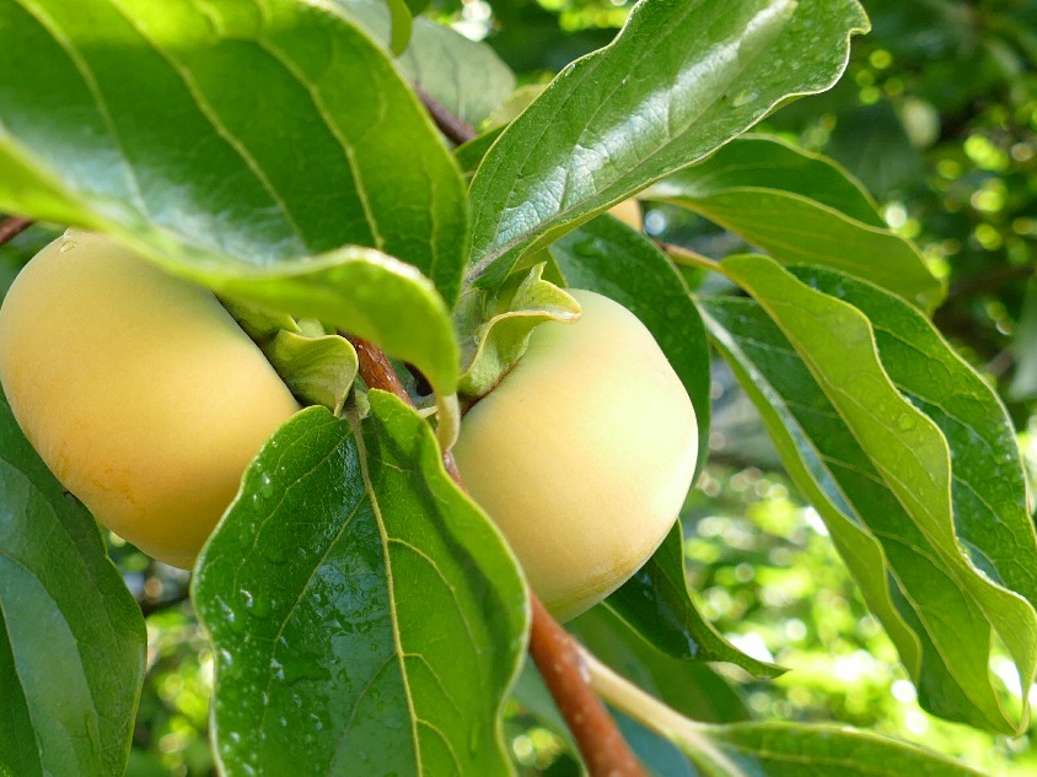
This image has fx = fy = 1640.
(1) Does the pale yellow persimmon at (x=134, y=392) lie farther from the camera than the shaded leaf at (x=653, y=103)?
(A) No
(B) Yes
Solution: A
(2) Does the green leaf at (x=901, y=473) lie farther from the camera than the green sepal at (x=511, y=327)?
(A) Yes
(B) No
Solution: A
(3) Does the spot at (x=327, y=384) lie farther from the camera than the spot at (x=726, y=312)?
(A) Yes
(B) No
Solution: B
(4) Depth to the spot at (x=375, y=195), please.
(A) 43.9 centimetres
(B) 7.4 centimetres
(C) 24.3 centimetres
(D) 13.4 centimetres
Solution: C
